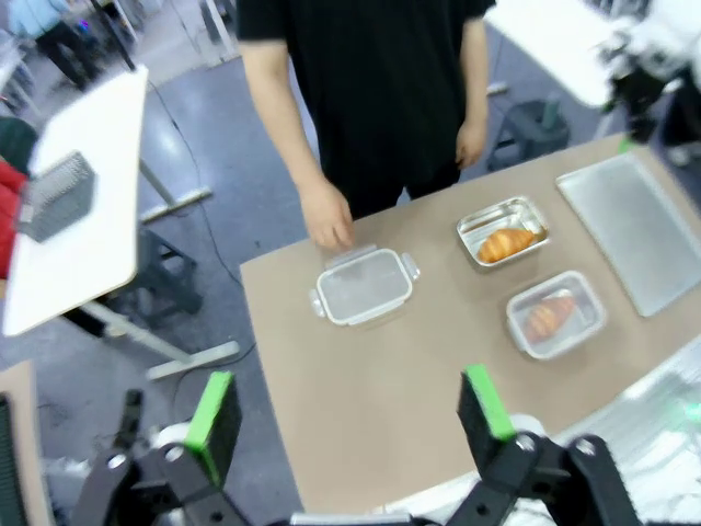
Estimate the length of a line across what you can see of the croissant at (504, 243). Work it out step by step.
Actual span ≈ 5.8 cm
Endpoints: (499, 230), (510, 256)
Span in pixels = √((510 - 499)² + (256 - 230)²) = 28 px
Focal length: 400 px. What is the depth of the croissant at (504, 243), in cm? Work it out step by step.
Depth = focal length · actual span / span in pixels = 400 · 5.8 / 28 = 82.9 cm
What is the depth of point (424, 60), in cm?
67.3
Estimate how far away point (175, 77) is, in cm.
297.3
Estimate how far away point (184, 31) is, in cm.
348.6
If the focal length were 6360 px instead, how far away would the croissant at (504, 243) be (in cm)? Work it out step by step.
Depth = focal length · actual span / span in pixels = 6360 · 5.8 / 28 = 1317.4 cm
